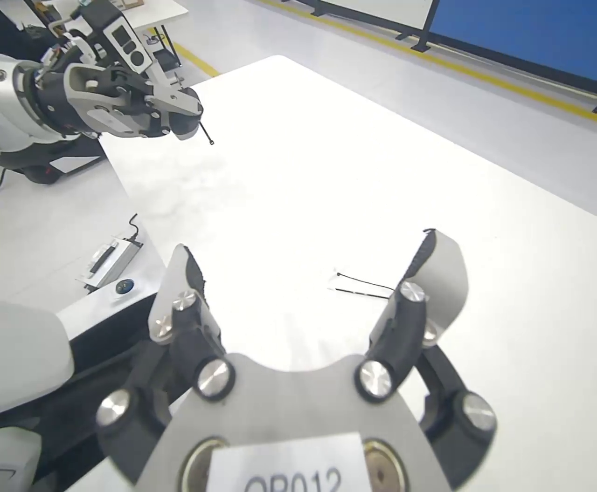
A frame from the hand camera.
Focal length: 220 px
[request] What's the camera depth reading for the point at <533, 200>? In meters, please. Roughly is fine. Number only.
[reply] 0.36
[request] how much further is the point at <357, 16> than the point at <290, 169> from the cam
In meters, please. Roughly is fine. Number only.
[reply] 1.81
[request] camera to the point at <172, 234> distance pls
In meters, please. Roughly is fine. Number only.
[reply] 0.36
[request] Looking at this photo, what's the depth of the point at <292, 187>? In meters, please. Roughly is fine. Number only.
[reply] 0.40
[request] How far off is the point at <413, 23> from whoever took this picture? In meters, please. Roughly is fine. Number only.
[reply] 1.94
